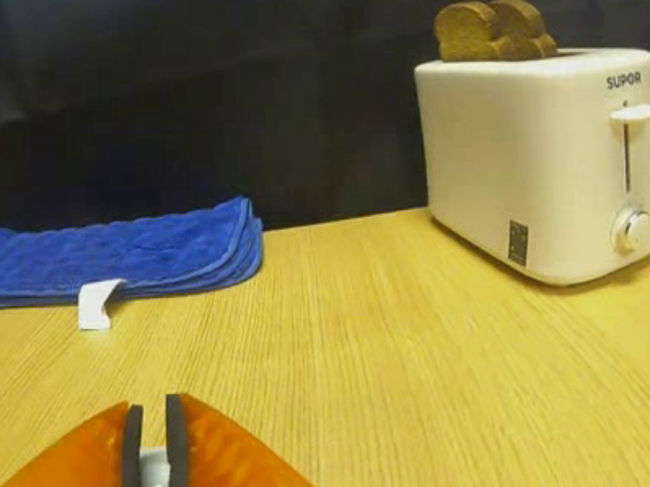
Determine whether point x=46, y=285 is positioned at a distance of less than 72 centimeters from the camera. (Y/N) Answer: Y.
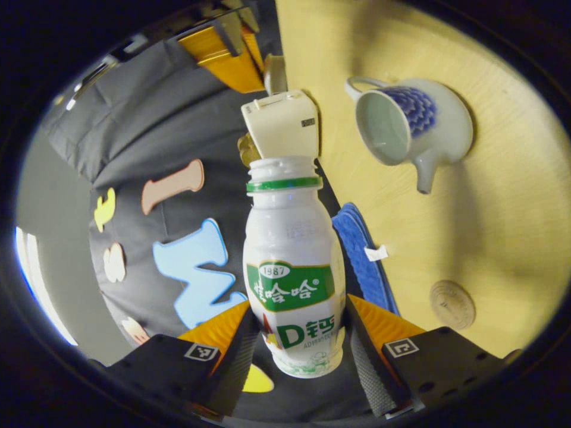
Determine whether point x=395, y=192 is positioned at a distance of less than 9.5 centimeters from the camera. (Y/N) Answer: N.
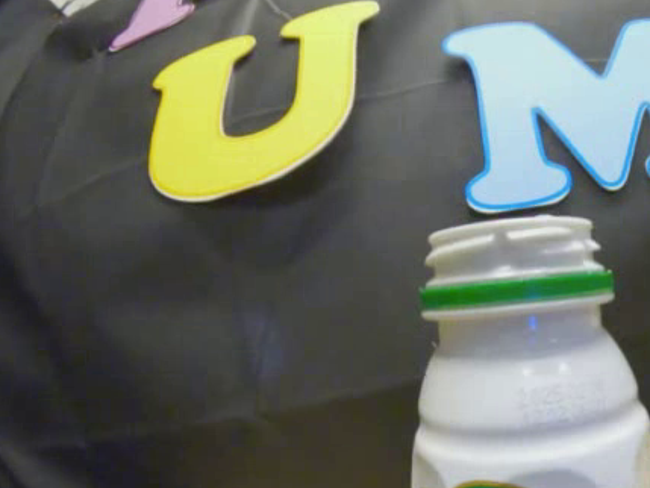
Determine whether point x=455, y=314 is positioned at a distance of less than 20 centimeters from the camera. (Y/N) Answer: Y.
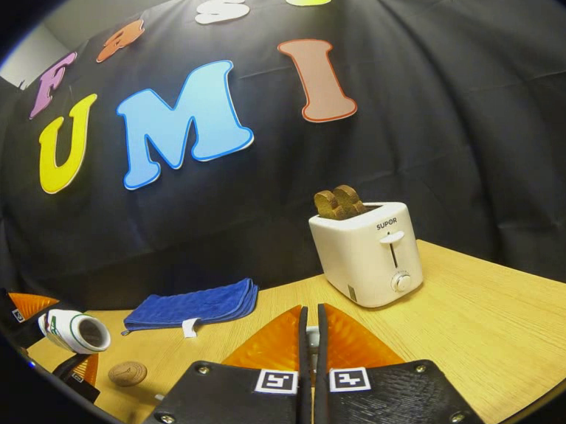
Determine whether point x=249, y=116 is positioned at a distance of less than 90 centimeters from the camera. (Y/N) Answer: Y.
